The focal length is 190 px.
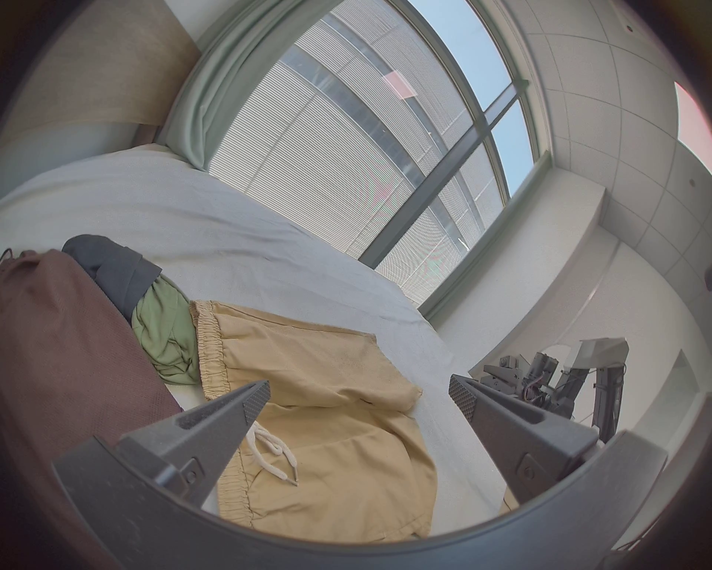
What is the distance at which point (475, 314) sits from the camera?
1786 mm

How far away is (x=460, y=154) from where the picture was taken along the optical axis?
1204mm

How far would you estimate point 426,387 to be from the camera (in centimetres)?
52.8

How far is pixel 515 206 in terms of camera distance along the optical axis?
1609mm

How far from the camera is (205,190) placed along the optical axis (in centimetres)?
55.1

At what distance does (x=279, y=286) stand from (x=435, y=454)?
1.737ft

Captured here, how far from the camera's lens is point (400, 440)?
291 mm

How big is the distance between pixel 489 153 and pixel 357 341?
2.063m

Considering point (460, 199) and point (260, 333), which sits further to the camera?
point (460, 199)

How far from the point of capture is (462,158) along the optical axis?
1.199 metres

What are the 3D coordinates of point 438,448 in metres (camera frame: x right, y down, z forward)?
(0.190, 0.372, 0.335)

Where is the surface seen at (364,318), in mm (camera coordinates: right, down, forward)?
(29, 111, 653)

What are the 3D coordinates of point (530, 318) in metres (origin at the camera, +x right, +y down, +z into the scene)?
(2.086, 0.387, 1.777)

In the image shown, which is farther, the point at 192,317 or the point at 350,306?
the point at 350,306

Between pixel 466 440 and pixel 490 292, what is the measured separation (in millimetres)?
1741

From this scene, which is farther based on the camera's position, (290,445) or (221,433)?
(290,445)

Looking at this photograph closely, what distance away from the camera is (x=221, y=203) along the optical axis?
0.568m

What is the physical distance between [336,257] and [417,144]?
41.07 inches

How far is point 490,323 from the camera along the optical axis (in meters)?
1.670

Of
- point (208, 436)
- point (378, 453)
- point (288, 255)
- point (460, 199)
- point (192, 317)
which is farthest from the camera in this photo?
point (460, 199)

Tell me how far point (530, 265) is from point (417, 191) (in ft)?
4.512

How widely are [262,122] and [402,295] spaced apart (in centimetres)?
146.4

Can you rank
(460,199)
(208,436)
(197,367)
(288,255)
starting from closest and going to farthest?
1. (208,436)
2. (197,367)
3. (288,255)
4. (460,199)
